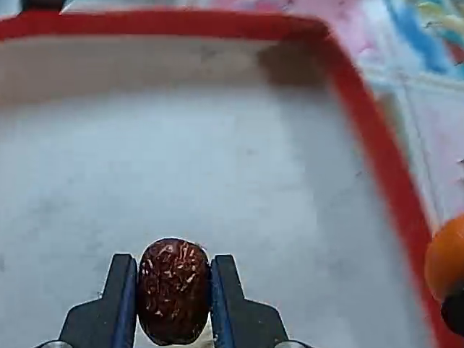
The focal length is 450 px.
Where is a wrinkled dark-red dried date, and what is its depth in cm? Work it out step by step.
Location: (175, 268)
Endpoints: (172, 238), (172, 344)
Size in the image = 344 - 238 = 106 px
Real size ≈ 3.0 cm
Depth = focal length × real size / size in the image = 450 × 3.0 / 106 = 12.7 cm
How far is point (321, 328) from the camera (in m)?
0.177
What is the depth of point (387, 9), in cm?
31.7
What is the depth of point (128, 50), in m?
0.239
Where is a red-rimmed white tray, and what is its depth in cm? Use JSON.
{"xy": [99, 135], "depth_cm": 21.5}
